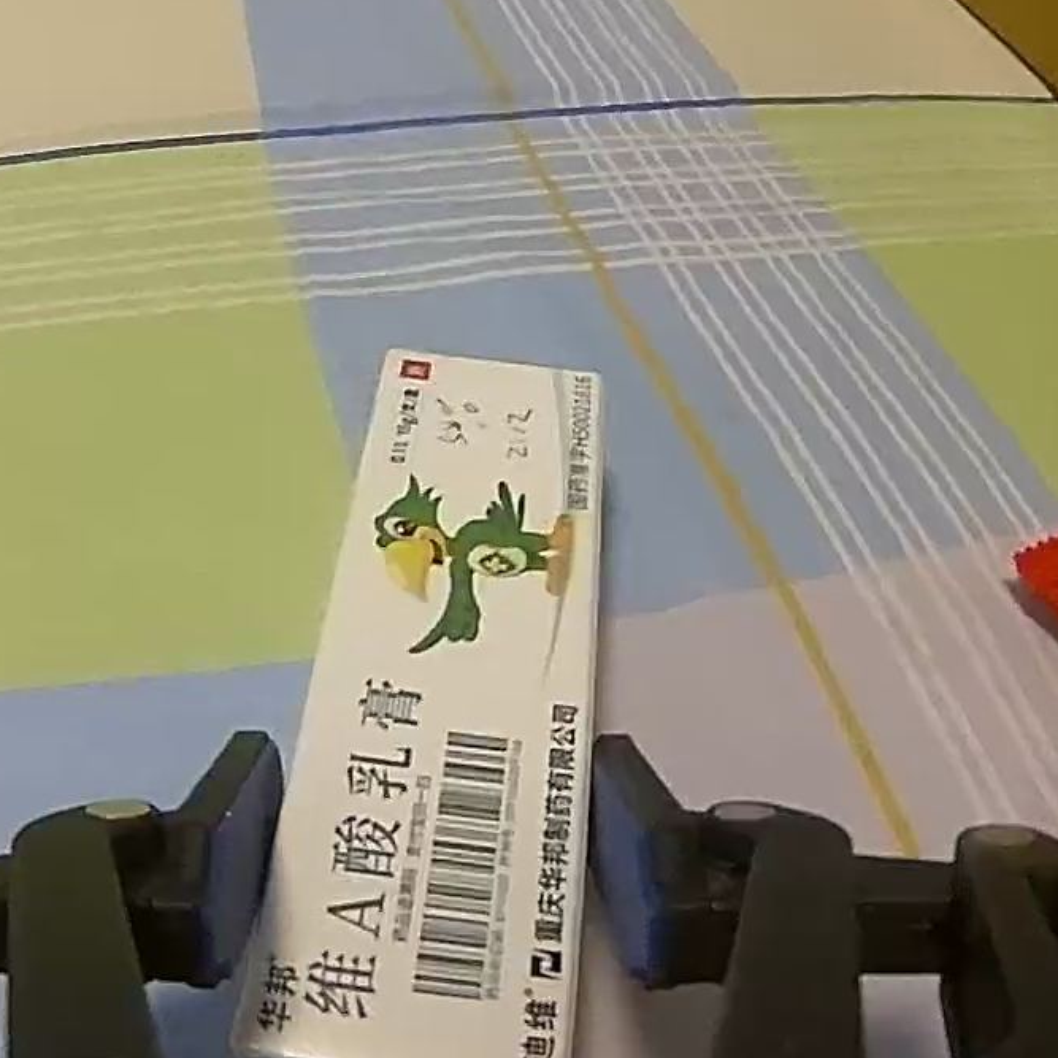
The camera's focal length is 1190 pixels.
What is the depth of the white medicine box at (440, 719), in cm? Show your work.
Physical size ≈ 3.6 cm
Edges: (304, 705), (591, 736)
Apparent size = √((591 - 304)² + (736 - 705)²) = 289 px
Distance from the camera = focal length · physical size / apparent size = 1190 · 3.6 / 289 = 14.8 cm
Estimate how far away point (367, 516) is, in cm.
17.1
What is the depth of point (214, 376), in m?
0.243
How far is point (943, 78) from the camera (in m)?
0.370
